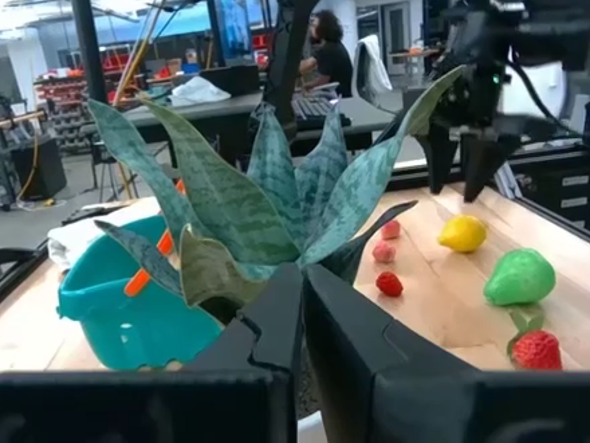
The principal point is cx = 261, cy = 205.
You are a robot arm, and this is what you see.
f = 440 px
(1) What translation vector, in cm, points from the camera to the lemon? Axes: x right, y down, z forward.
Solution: (24.3, 2.9, 51.7)
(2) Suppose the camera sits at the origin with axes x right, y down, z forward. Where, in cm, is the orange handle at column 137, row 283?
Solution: (-9.9, 6.2, 34.9)
